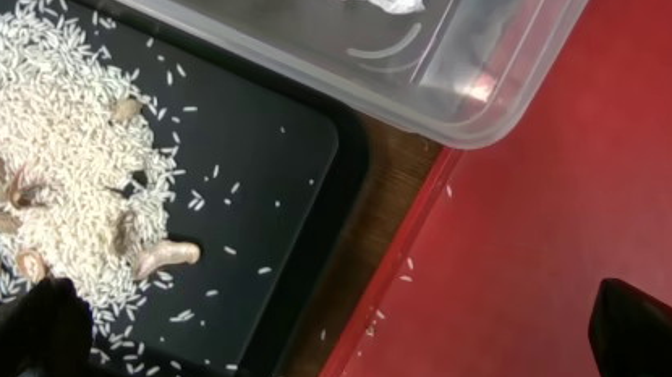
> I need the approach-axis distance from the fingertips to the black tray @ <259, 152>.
15.8 centimeters
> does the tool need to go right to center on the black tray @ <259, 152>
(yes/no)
no
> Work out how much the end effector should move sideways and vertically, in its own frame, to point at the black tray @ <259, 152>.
4.0 centimeters to the left, 5.7 centimeters down
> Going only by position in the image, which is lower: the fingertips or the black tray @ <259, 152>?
the fingertips
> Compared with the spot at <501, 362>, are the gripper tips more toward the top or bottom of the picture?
top
